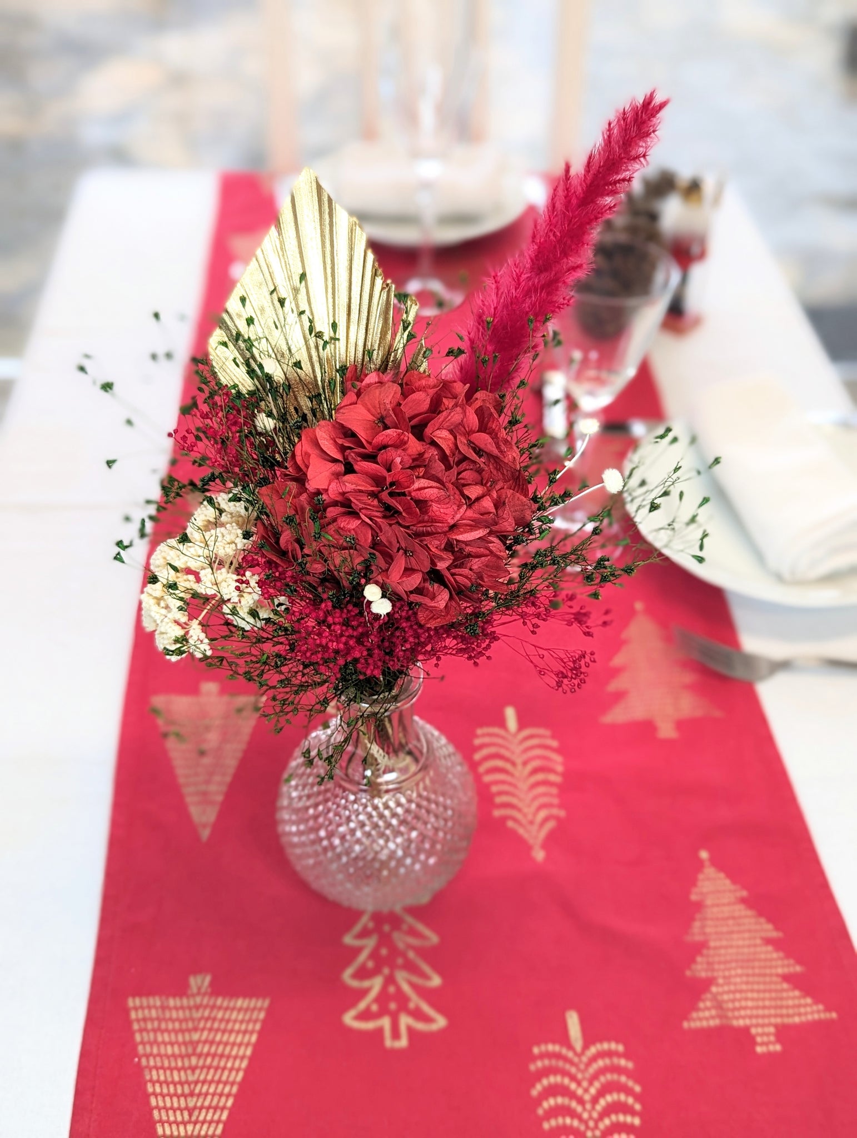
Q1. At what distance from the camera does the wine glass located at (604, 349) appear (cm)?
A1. 90.6 cm.

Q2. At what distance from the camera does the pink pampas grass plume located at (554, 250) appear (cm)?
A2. 61.6 cm.

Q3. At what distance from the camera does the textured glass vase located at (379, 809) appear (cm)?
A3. 70.1 cm.

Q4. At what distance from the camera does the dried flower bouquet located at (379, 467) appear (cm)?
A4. 59.1 cm.

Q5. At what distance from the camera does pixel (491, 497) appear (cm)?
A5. 59.5 cm.

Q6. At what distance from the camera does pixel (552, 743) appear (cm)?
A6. 79.3 cm.

